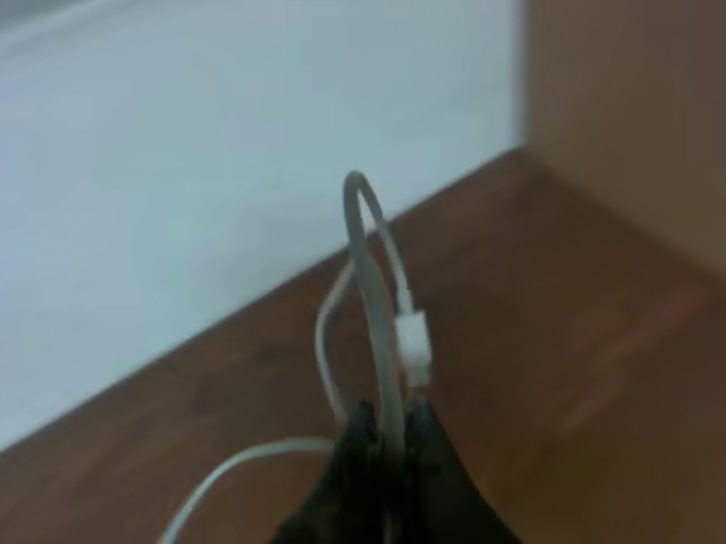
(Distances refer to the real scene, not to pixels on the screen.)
| Euclidean distance the spot at x=41, y=315 to the spot at x=539, y=460 | 19.7 inches |
| depth of the spot at x=41, y=315 | 19.3 inches |
| estimated depth of the spot at x=89, y=354 | 21.5 inches |
| lens-to-spot at x=527, y=380 distance | 19.8 inches |
| the spot at x=480, y=204 depth (from camera) | 26.6 inches |
| the spot at x=126, y=520 vs the spot at x=549, y=236 farther | the spot at x=549, y=236 |
